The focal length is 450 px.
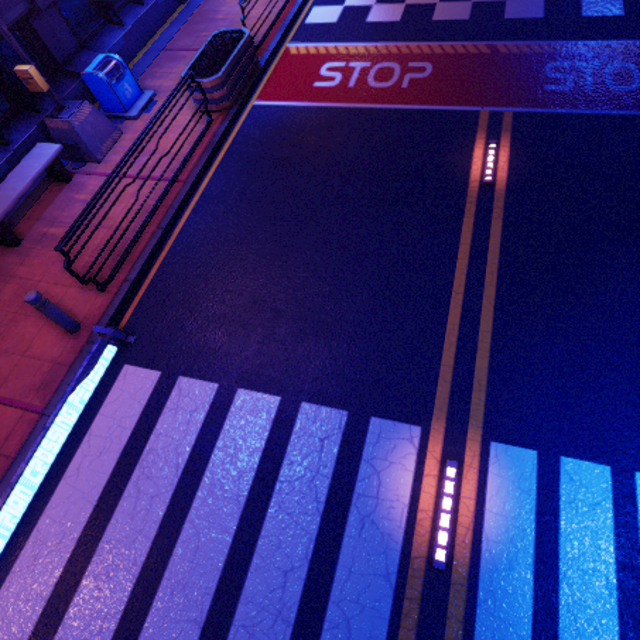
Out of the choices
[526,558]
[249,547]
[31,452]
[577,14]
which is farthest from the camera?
[577,14]

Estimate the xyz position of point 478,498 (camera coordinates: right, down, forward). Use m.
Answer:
(1.97, 2.16, 5.66)

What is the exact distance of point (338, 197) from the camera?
865cm

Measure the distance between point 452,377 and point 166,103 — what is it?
754 cm

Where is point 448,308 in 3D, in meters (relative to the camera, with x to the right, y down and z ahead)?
(2.04, -0.20, 6.99)

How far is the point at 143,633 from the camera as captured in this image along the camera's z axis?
5.80 meters

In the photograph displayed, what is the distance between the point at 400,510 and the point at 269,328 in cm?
335

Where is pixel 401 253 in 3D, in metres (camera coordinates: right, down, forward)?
(1.44, -1.18, 7.68)

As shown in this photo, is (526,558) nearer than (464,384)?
Yes

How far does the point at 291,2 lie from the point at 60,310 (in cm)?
1108

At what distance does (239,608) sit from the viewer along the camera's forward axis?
569 centimetres

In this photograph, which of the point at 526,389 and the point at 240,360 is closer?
the point at 526,389

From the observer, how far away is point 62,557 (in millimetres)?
6431

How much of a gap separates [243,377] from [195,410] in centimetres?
83

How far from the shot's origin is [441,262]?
7.43m

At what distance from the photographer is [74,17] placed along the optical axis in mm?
11502

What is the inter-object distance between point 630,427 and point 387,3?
12371 millimetres

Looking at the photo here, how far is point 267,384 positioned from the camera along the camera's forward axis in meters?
7.01

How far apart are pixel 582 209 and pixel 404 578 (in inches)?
248

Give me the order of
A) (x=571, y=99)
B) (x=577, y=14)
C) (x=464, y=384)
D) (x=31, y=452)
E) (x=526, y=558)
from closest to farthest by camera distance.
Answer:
(x=526, y=558), (x=464, y=384), (x=31, y=452), (x=571, y=99), (x=577, y=14)

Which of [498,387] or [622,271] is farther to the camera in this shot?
[622,271]

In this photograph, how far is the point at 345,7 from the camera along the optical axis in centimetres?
1234

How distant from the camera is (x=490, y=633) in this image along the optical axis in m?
5.04
